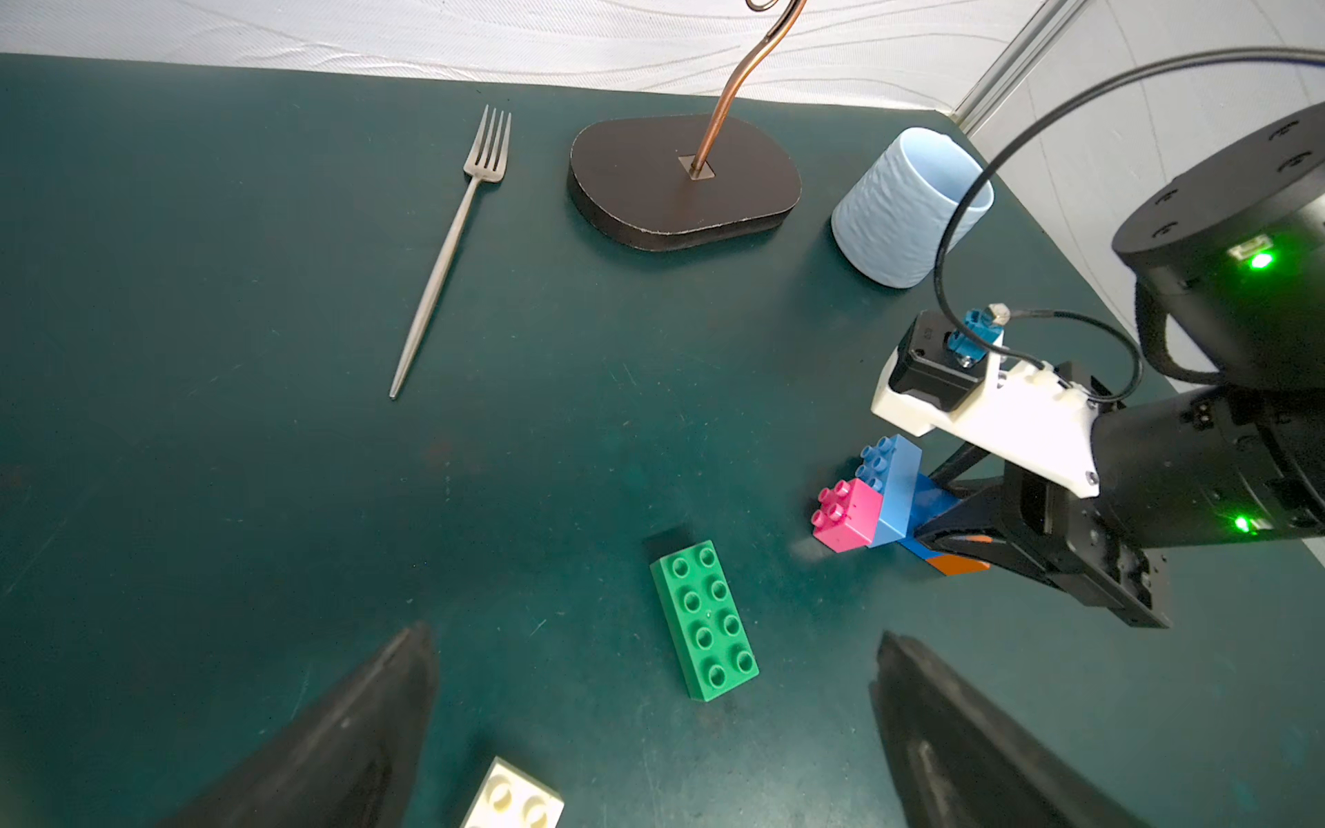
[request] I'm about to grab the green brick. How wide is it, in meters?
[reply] 0.033
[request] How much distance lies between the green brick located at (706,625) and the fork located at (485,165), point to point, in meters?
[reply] 0.321
